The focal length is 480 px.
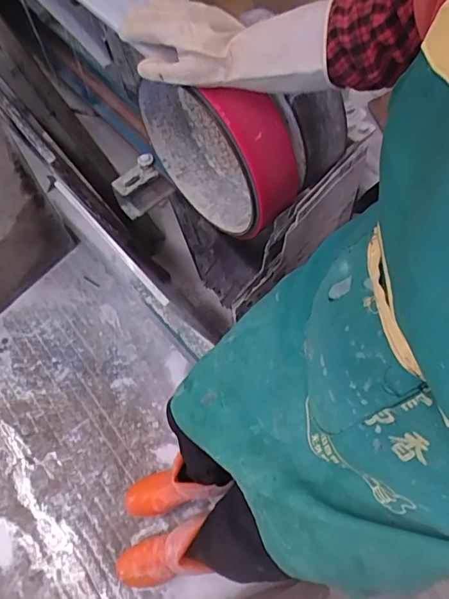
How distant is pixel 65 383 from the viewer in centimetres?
120.5

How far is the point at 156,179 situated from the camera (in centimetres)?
92.4

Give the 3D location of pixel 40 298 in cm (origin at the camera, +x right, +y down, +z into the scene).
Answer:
(-50.5, -0.3, 131.9)

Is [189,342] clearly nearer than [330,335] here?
No

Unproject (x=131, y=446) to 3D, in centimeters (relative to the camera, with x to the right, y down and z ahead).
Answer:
(-22.1, 34.8, 113.9)

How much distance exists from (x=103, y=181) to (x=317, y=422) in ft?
3.14

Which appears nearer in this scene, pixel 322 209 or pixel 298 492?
pixel 298 492

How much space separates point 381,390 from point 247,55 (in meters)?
0.38

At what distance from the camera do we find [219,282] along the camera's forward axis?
1.03 metres

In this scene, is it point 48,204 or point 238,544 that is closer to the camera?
point 238,544

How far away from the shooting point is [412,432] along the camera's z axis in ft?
1.17

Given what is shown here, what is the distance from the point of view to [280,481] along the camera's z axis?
537 millimetres

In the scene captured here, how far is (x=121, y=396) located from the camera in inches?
47.16

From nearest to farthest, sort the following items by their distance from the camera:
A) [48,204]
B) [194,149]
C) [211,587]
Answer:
[194,149]
[211,587]
[48,204]

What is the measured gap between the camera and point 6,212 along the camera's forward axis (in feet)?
3.70

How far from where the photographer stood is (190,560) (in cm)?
87.0

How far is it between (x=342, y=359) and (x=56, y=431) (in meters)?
0.95

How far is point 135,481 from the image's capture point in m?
1.10

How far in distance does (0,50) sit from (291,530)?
0.96 meters

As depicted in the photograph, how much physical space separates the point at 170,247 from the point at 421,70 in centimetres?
116.3

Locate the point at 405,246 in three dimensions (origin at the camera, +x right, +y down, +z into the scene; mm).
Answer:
(109, -32, 288)

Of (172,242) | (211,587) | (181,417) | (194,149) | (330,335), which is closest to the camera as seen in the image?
(330,335)

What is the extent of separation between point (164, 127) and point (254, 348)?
17.11 inches
